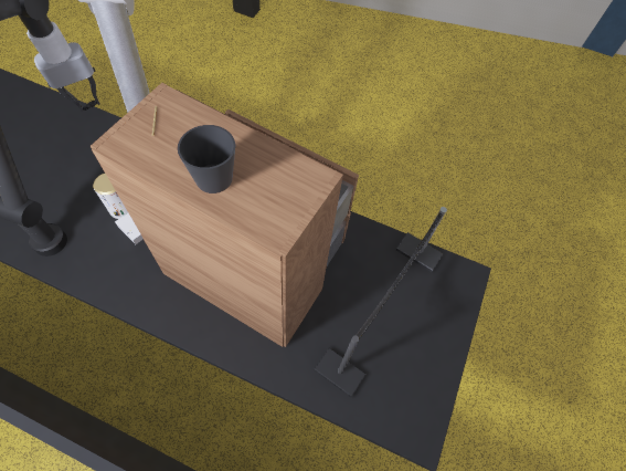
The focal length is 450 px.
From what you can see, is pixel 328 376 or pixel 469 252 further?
pixel 469 252

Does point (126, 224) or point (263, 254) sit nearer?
point (263, 254)

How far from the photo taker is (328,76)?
2.629 metres

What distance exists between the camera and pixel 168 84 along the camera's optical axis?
2.530 meters

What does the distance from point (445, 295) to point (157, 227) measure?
709 millimetres

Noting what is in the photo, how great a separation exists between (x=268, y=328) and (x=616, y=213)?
6.880ft

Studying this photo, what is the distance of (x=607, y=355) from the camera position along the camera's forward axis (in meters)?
1.907

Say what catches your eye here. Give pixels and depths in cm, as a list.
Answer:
- cup (209, 153): 68.2 cm

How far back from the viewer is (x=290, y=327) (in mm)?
983

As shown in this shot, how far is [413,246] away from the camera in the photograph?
3.878 ft

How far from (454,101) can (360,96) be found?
54.7cm

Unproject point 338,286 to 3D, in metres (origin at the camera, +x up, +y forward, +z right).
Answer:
(-0.129, 1.132, 0.064)

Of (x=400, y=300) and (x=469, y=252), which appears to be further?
(x=469, y=252)

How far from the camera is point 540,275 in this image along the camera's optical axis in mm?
2072

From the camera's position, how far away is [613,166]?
2.413 m

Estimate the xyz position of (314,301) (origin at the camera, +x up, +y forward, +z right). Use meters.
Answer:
(-0.160, 1.103, 0.003)

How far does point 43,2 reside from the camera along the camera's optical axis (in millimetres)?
857

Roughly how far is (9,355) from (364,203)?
1.629 m
